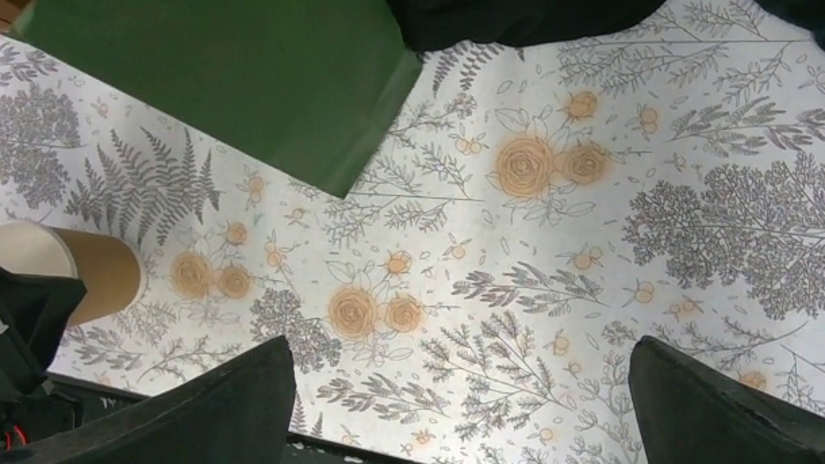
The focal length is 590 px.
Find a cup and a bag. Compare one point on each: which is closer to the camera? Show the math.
Cup: pixel (34, 249), depth ~ 40.8 cm
Bag: pixel (241, 33), depth ~ 23.6 cm
Compare the depths: 23.6 < 40.8
Answer: bag
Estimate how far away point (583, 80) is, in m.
0.40
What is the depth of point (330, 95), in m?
0.33
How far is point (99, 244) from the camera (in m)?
0.44
